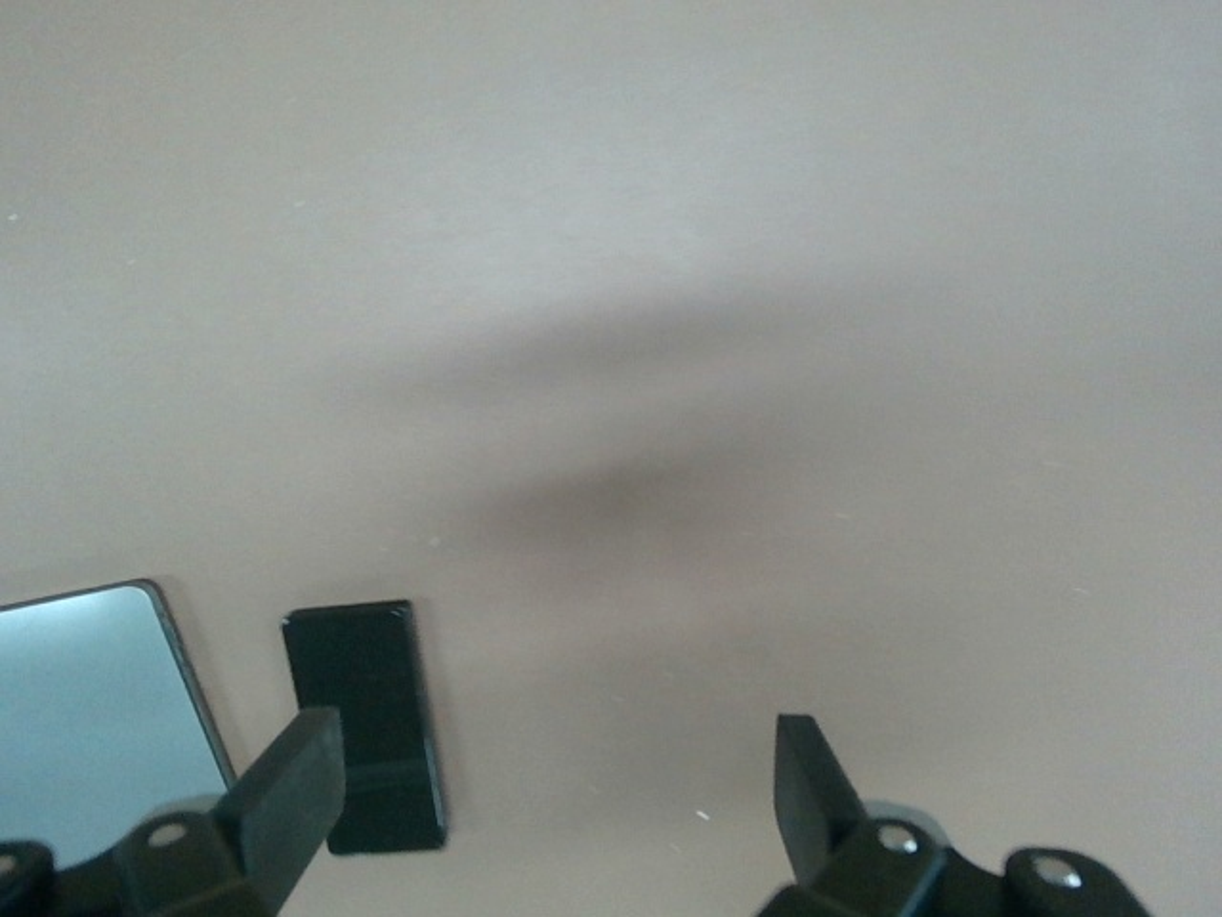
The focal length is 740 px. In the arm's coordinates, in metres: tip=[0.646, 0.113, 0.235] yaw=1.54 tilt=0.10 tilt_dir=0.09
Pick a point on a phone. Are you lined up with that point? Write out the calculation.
Phone: at (354, 654)
Where the gripper would land: (585, 478)
Error right in the image ≈ -0.133 m
Error up in the image ≈ -0.099 m
Image right, in the arm's axes = (cos(yaw), sin(yaw)) = (cos(1.54), sin(1.54)) = (0.031, 1.000)
Image up, in the arm's axes = (-sin(yaw), cos(yaw)) = (-1.000, 0.031)
Move = error right × image right + error up × image up = -0.133 × (0.031, 1.000) + (-0.099) × (-1.000, 0.031) = (0.095, -0.136) m
Target = tip + move = (0.646, 0.113) + (0.095, -0.136) = (0.741, -0.023) m
Length of the move = √(0.095² + (-0.136)²) = 0.166 m
Lined up (within 0.02 m)? 0.166 ≥ 0.02, so no
